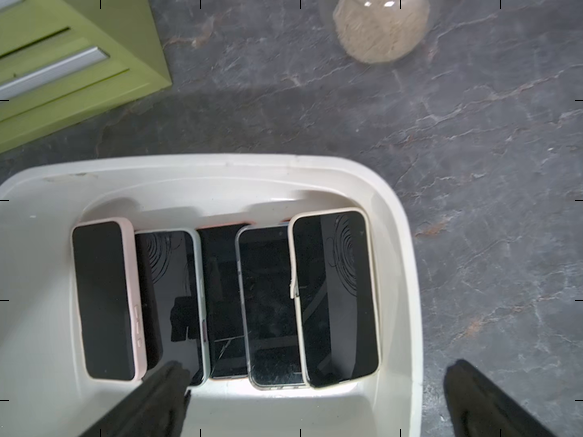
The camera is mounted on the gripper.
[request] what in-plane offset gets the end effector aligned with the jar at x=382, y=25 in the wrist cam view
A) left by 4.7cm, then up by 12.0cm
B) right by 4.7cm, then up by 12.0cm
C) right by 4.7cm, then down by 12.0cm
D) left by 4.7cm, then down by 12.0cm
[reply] B
